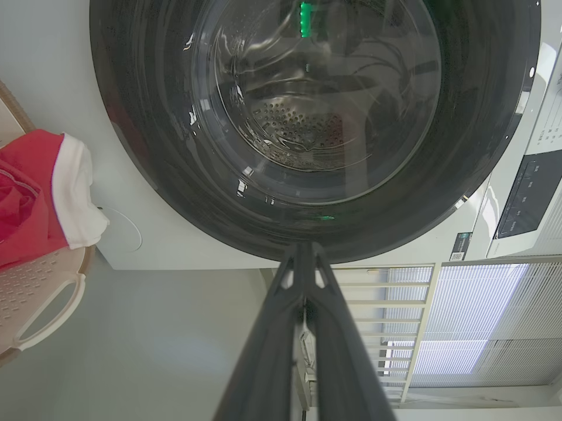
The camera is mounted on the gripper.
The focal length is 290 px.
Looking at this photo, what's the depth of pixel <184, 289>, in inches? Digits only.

33.6

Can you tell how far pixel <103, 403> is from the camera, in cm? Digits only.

54.5

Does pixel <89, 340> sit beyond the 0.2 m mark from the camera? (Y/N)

Y

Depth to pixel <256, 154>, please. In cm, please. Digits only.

38.8

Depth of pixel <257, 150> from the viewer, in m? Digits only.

0.386

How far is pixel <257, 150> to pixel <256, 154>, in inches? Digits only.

0.2

